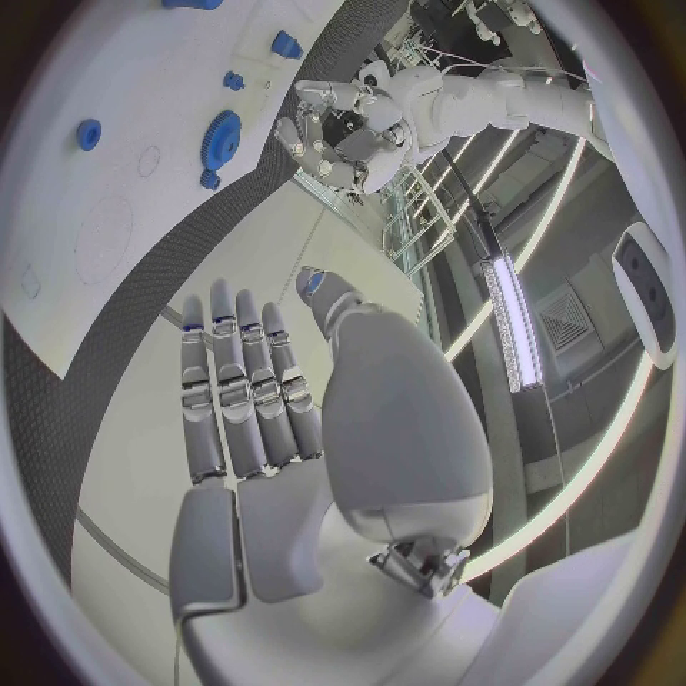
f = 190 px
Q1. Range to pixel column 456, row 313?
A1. roughly 202.9 cm

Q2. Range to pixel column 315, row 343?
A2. roughly 111.3 cm

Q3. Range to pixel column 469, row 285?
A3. roughly 199.3 cm

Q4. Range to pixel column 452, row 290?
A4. roughly 214.1 cm

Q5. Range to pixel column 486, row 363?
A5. roughly 160.4 cm

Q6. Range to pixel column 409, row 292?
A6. roughly 127.1 cm

